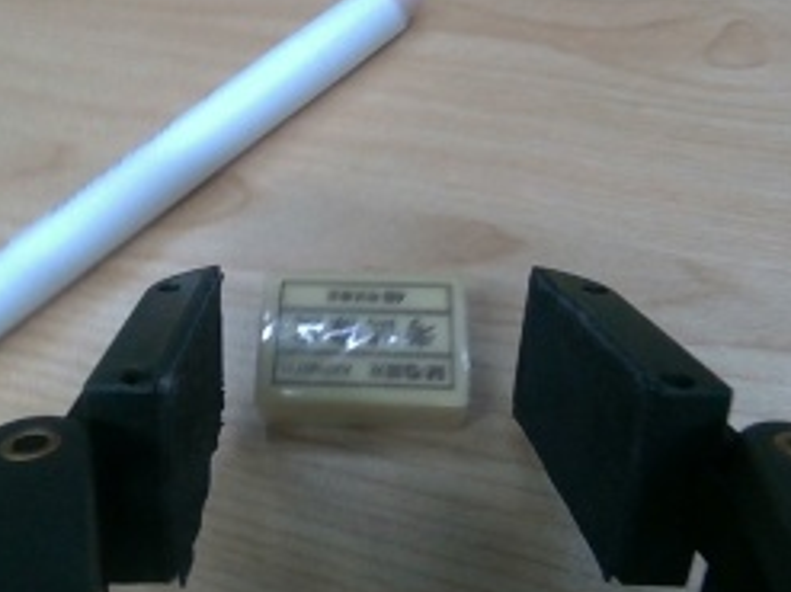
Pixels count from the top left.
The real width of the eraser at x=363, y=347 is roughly 3.2 centimeters.
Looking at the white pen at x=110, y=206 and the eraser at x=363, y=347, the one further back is the white pen.
